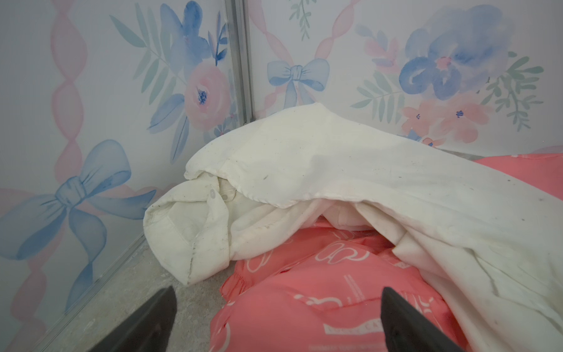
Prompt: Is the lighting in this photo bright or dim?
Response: Fairly dim

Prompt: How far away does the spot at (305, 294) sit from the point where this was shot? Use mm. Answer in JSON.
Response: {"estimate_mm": 121}

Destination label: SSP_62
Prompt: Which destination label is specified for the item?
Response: The specified destination label is SSP_62.

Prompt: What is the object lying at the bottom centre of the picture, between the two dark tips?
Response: It is a crumpled, shiny coral-red item with printed markings, resembling a plastic bag.

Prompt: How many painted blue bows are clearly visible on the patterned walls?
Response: Two

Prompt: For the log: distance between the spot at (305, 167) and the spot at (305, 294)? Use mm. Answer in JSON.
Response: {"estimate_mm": 181}

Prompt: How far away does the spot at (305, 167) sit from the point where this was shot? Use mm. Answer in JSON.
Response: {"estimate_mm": 285}

